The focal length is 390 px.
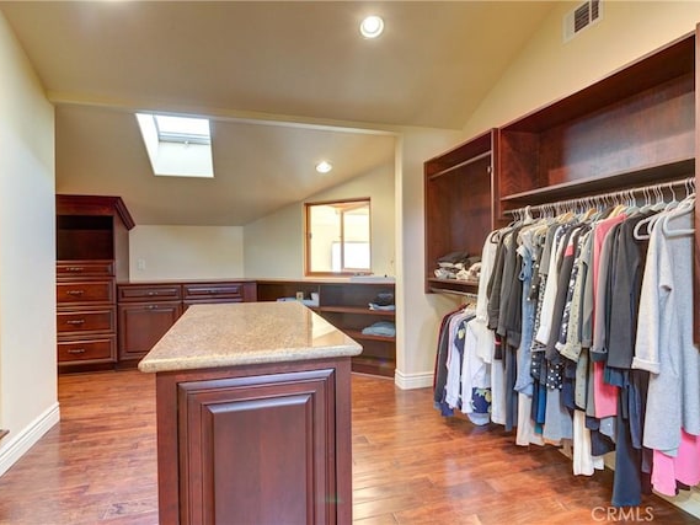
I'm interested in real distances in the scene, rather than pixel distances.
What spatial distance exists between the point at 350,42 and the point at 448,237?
1.67 metres

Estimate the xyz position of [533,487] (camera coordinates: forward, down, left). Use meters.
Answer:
(1.96, 1.14, -0.93)

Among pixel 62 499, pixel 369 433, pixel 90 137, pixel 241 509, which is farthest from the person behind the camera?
pixel 90 137

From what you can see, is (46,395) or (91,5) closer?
(91,5)

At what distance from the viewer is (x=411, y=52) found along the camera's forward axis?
8.49 ft

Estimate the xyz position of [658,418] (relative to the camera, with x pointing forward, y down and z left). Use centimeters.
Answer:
(139, 56, -111)

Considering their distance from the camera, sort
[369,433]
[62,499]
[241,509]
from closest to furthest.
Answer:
[241,509]
[62,499]
[369,433]

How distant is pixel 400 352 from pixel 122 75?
2.91m

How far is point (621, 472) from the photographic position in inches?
62.2

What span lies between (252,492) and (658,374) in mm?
1445

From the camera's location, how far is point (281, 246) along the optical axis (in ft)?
16.0

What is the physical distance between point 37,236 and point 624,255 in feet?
10.6

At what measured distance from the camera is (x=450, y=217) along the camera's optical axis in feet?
10.8

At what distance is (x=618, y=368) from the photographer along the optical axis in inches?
58.7

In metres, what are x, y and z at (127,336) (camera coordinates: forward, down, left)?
(4.00, 0.75, 2.27)

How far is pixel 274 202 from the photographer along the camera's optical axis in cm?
460

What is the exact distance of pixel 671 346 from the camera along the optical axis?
138cm

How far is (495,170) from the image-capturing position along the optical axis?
242 cm

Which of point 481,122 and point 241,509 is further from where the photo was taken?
point 481,122

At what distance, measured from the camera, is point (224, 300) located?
438cm

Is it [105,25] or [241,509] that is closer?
[241,509]

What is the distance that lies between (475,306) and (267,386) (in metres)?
1.89

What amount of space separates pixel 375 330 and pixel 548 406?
210 centimetres
